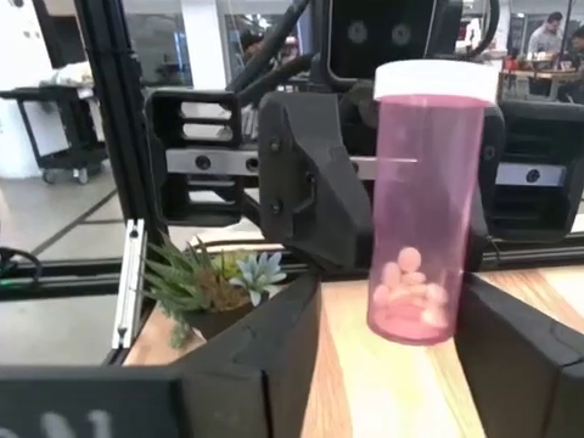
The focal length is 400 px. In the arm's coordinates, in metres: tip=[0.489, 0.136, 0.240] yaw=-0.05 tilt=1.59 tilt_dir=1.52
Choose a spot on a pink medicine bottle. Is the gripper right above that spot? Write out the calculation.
Pink medicine bottle: at (433, 93)
Going straight down, the gripper lands at: (386, 288)
Error right in the picture ≈ 0.009 m
Error up in the picture ≈ -0.013 m, ignoring height (the point only appears above the landing spot because of the viewpoint)
Picture right, in the arm's axes = (cos(yaw), sin(yaw)) = (cos(-0.05), sin(-0.05)) = (0.999, -0.050)
Picture up, in the arm's axes = (-sin(yaw), cos(yaw)) = (0.050, 0.999)
Move = error right · picture right + error up · picture up = 0.009 · (0.999, -0.050) + (-0.013) · (0.050, 0.999) = (0.008, -0.013) m
Goal = tip + move = (0.489, 0.136) + (0.008, -0.013) = (0.497, 0.123) m
Length of the move = √(0.008² + (-0.013)²) = 0.015 m
Lined up (within 0.02 m)? 0.015 < 0.02, so yes
